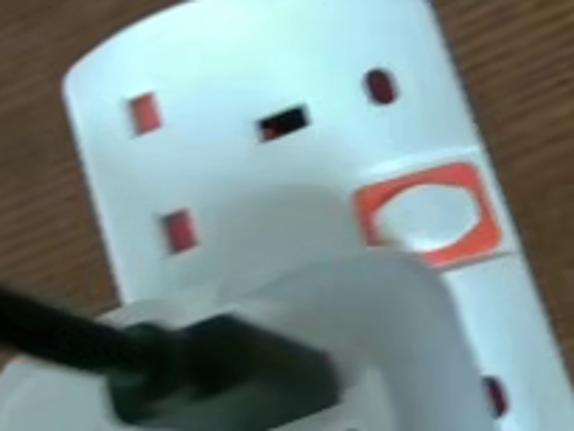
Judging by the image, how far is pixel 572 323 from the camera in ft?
0.53

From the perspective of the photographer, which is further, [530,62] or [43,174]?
[43,174]

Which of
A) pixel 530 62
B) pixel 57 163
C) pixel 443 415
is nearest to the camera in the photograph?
pixel 443 415

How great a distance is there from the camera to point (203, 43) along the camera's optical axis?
6.45 inches

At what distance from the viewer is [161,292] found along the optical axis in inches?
6.11

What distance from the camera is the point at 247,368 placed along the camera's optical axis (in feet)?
0.28

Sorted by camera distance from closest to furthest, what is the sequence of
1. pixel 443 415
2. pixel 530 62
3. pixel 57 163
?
pixel 443 415 → pixel 530 62 → pixel 57 163

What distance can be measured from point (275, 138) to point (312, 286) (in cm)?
4.7

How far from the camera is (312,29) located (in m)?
0.16

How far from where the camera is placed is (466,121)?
155 mm

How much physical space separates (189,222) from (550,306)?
6.6 centimetres

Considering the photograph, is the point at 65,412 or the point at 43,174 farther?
the point at 43,174

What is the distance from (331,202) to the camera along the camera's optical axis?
15.1 cm

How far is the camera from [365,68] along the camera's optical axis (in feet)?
0.51

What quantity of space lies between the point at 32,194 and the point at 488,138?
93 mm

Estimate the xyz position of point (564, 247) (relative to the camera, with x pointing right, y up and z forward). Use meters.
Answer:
(0.052, -0.006, 0.164)

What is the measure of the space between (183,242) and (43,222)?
0.160 ft

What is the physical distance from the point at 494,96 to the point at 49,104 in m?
0.09

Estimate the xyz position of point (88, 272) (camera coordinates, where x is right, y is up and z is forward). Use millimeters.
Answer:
(-39, -12, 188)

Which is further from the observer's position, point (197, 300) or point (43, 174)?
point (43, 174)

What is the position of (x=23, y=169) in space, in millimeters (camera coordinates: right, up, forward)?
(-53, 9, 198)

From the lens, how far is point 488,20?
179mm

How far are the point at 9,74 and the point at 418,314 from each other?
125mm
